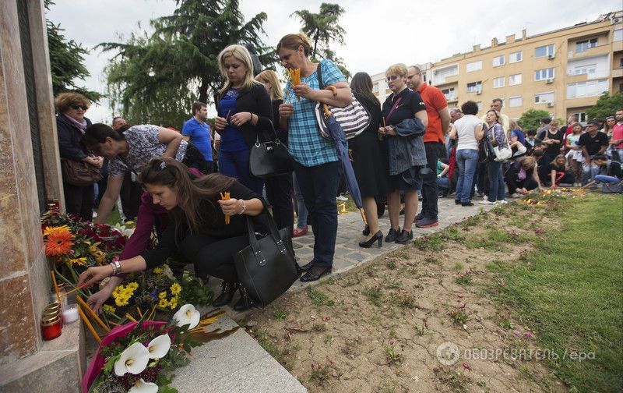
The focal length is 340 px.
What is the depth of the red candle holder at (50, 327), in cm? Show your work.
Opposite edges: (60, 315), (42, 340)
True size: about 13.9 cm
Apparent size = sqrt((60 - 42)^2 + (340 - 315)^2) = 31 px
Distance from the camera = focal length * true size / apparent size = 340 * 13.9 / 31 = 152.5 cm
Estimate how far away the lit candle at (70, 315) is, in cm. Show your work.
Opposite edges: (71, 304), (71, 323)
True size: about 9.5 cm
Apparent size = 323 - 304 = 19 px
Distance from the camera = focal length * true size / apparent size = 340 * 9.5 / 19 = 170.0 cm
